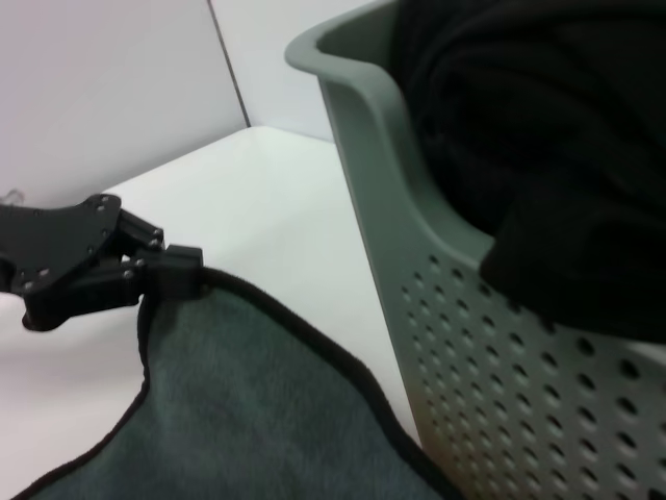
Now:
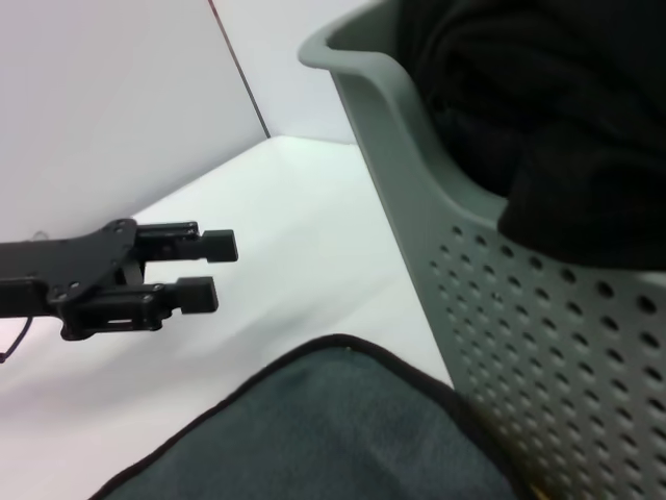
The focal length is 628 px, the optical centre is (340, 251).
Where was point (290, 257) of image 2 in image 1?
[257, 254]
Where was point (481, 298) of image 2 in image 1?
[451, 332]
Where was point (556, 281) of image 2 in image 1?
[533, 329]
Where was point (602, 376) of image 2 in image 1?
[570, 433]
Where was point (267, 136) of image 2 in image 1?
[248, 125]
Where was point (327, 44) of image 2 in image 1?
[317, 46]
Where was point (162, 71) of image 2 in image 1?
[145, 46]
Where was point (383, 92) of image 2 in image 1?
[372, 107]
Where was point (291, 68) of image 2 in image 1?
[279, 59]
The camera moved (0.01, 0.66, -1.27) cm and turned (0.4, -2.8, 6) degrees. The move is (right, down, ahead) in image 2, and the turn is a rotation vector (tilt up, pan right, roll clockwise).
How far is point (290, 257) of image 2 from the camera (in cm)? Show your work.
Match in image 1: (257, 254)
Lens distortion: small
Without the rotation = (257, 254) rotated by (-0.4, 2.8, -6) degrees = (289, 265)
Disparity in y = 265 - 257 = 8 px, too small to triangulate
Depth ≈ 52.8 cm
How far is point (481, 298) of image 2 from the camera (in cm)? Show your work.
Match in image 1: (451, 332)
Lens distortion: small
Without the rotation = (451, 332) rotated by (-0.4, 2.8, -6) degrees = (491, 324)
Disparity in y = 324 - 298 = 26 px
Pixels from centre = 324 - 251 = 73 px
Depth = (focal length · move down - pixels from centre · move ahead) / disparity = (628 · 0.66 - 73 · (-1.27)) / 26 = (414.48 - (-92.71)) / 26 = 507.19 / 26 = 19.5 cm
